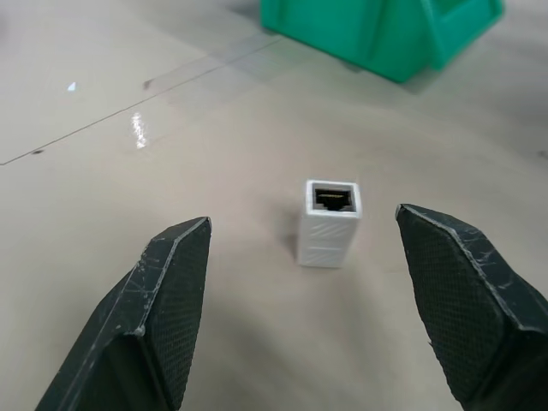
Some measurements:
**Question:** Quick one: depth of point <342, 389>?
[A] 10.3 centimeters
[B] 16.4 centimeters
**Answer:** A

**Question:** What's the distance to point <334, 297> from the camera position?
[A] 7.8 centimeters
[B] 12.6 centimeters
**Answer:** B

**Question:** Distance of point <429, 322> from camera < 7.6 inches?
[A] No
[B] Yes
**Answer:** B

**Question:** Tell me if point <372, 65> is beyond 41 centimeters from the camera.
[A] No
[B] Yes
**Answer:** A

